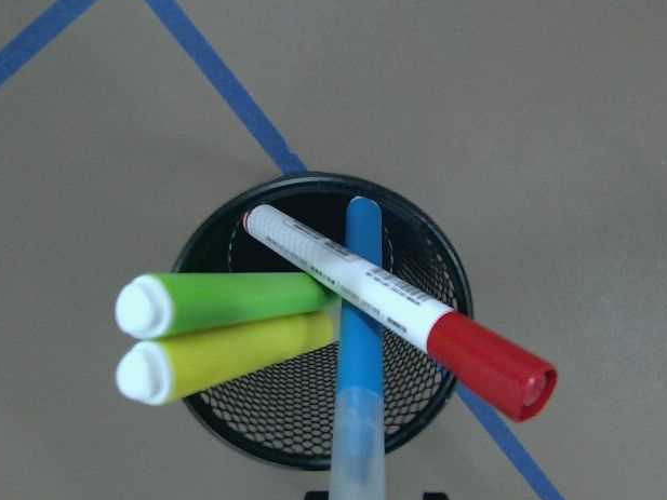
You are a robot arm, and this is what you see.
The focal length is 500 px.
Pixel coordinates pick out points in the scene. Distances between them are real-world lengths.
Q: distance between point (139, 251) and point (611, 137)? 225 mm
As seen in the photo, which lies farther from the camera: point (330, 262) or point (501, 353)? Point (330, 262)
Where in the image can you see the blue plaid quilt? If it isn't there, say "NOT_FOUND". NOT_FOUND
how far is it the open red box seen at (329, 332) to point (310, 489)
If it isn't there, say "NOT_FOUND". NOT_FOUND
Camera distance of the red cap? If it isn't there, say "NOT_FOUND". 120 mm
